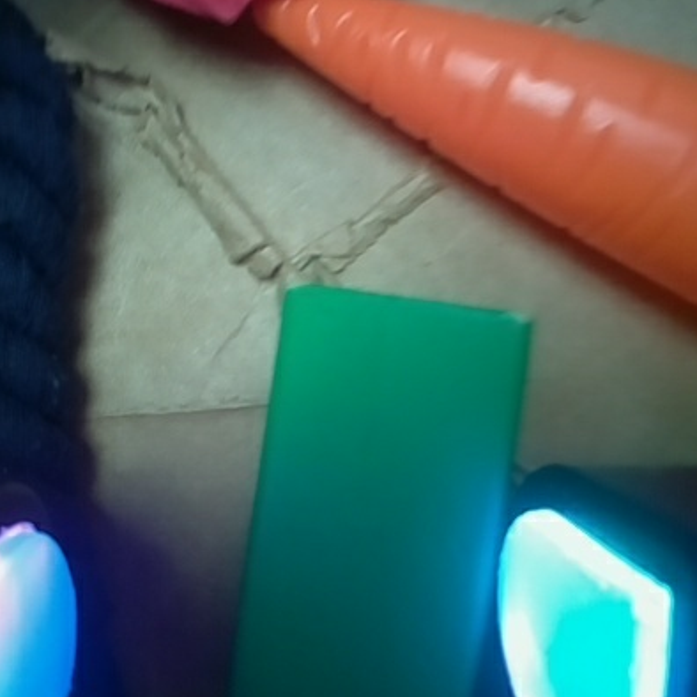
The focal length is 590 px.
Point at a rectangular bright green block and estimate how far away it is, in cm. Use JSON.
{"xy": [395, 390], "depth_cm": 6.7}
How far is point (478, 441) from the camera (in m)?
0.06
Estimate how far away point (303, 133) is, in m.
0.10
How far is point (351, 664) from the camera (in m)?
0.07
